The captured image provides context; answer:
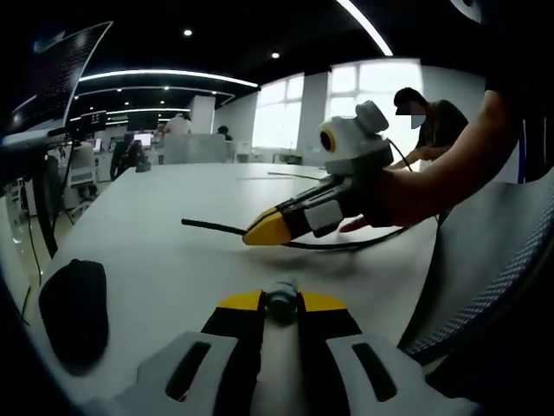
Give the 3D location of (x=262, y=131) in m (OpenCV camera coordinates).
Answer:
(-0.455, -2.026, 4.422)

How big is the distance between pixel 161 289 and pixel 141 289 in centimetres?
2.0

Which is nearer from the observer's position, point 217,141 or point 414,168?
point 217,141

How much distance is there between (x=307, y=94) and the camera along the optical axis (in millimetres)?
3121

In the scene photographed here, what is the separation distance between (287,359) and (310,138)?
354.1 cm

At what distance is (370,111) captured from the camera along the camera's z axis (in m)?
0.15

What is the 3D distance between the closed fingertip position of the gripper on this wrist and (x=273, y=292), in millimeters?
9

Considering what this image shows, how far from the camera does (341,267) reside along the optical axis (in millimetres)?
186

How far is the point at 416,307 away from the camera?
121mm

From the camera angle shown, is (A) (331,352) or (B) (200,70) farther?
(B) (200,70)

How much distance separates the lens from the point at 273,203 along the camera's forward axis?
1.281 ft

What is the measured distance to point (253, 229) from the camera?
0.567ft

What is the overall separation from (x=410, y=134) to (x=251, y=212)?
8.776ft

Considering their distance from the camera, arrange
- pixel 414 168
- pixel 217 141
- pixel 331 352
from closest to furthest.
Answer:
pixel 331 352 → pixel 217 141 → pixel 414 168

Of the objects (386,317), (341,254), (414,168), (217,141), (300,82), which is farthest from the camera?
(300,82)

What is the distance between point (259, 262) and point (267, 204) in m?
0.21

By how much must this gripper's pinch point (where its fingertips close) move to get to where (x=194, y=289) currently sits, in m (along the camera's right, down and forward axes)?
(-0.075, 0.007, 0.015)

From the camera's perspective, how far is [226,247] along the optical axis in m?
0.20

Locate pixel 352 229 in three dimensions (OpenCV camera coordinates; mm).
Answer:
(109, 29, 260)

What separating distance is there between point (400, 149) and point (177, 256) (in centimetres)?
280.5

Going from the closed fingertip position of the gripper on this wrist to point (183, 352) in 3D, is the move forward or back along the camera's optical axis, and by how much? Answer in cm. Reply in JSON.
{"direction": "back", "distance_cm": 7.2}

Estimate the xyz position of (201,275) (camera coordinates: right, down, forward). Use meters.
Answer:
(-0.072, 0.060, 0.149)

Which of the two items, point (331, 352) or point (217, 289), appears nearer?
point (331, 352)

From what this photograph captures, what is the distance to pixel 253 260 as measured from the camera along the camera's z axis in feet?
0.61

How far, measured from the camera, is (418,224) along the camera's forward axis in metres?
0.36

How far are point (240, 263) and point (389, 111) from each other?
295.1 centimetres

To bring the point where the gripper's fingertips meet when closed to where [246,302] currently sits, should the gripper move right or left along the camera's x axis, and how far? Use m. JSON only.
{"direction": "left", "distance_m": 0.023}
